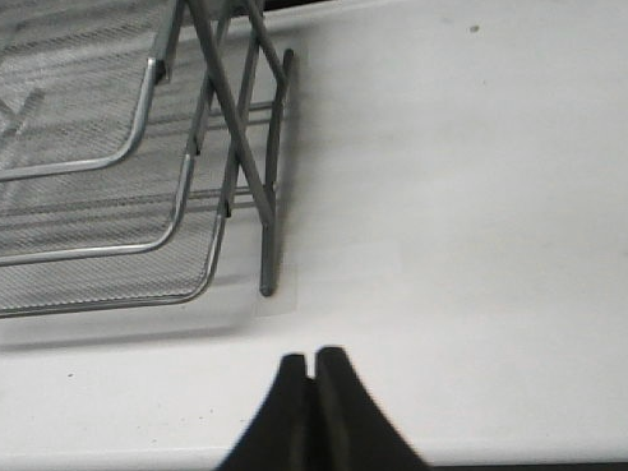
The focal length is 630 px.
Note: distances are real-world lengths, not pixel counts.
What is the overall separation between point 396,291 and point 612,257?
0.139 meters

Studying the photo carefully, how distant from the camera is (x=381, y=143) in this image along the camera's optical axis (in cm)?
51.8

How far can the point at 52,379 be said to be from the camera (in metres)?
0.451

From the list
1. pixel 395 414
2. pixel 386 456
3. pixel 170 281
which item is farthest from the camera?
pixel 170 281

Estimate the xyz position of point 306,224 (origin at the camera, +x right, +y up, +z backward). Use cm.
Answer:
(-0.5, 0.9, -48.4)

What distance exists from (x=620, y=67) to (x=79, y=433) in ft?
1.606

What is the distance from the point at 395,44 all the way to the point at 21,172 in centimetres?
37.2

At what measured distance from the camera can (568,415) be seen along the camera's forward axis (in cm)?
35.9

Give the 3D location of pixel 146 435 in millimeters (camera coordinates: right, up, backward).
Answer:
(-109, -130, -409)

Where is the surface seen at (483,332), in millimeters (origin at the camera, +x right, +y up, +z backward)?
(107, -61, -399)

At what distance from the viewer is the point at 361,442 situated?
81 millimetres

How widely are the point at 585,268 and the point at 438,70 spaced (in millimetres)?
230

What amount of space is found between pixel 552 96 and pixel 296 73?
0.229 metres

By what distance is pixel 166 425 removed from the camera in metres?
0.410

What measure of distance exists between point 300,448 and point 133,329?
0.404 m

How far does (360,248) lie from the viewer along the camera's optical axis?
459mm

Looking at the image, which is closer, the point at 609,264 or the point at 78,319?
the point at 609,264

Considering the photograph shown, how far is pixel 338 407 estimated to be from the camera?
3.53 inches

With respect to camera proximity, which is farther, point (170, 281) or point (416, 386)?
point (170, 281)

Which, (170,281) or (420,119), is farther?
(420,119)

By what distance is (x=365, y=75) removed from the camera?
572mm

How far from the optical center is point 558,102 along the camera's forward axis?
50.1 cm

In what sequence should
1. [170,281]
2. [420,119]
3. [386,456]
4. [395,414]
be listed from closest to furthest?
[386,456] < [395,414] < [170,281] < [420,119]
